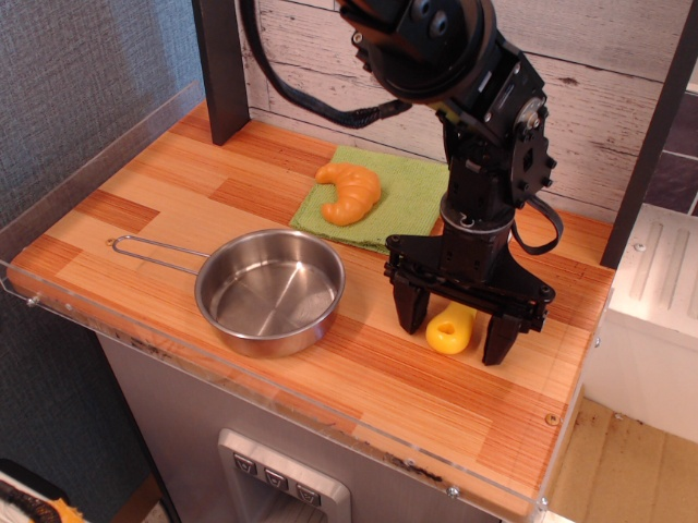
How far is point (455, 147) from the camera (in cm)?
34.5
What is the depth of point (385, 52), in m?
0.247
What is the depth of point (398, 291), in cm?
41.1
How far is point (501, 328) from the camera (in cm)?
38.7
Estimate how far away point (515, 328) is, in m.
0.382
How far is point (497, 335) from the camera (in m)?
0.392
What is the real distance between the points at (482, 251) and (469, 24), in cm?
15.2
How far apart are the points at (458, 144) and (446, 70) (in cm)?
11.3
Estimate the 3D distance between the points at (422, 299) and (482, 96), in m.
0.174
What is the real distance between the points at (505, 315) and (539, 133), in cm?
11.5
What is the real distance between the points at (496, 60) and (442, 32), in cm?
5.2
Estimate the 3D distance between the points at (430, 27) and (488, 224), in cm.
14.3
